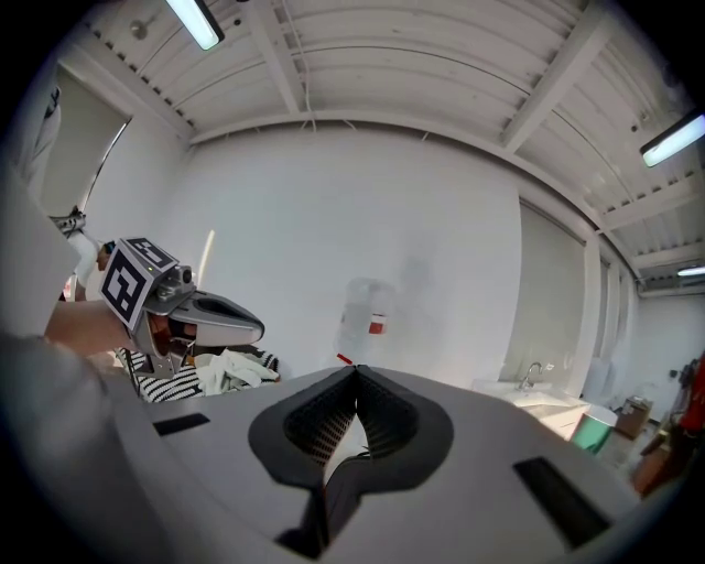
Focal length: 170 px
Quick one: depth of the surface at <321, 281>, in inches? 41.9 in
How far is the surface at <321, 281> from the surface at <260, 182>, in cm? 108.0 cm
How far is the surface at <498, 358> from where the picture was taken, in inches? 34.6 in
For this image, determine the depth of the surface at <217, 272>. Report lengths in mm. 1178 mm
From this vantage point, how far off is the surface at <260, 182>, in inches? 47.9 in
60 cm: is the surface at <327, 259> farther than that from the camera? yes
